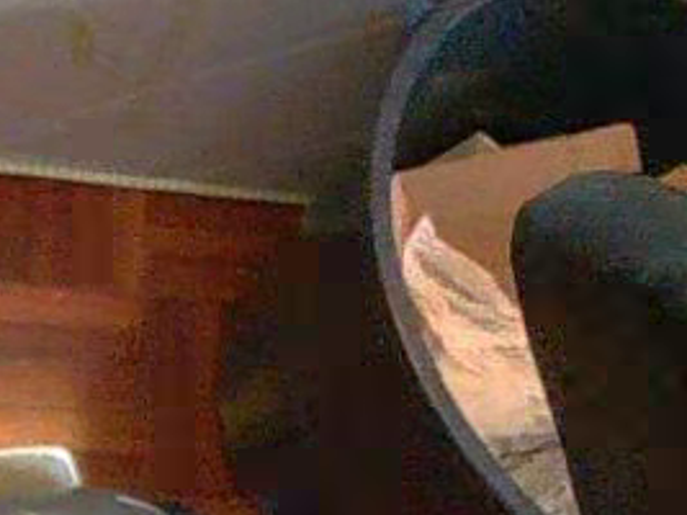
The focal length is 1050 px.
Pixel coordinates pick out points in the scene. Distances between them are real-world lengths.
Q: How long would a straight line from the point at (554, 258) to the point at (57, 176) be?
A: 22.9 inches
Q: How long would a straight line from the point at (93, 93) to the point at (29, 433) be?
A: 7.9 inches
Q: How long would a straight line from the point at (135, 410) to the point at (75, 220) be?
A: 4.9 inches
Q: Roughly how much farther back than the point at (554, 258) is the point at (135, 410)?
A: 20.5 inches
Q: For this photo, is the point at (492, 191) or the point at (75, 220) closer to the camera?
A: the point at (492, 191)
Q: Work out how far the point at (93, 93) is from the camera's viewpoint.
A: 21.8 inches
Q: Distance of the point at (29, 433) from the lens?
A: 23.4 inches
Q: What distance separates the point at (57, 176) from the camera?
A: 25.4 inches
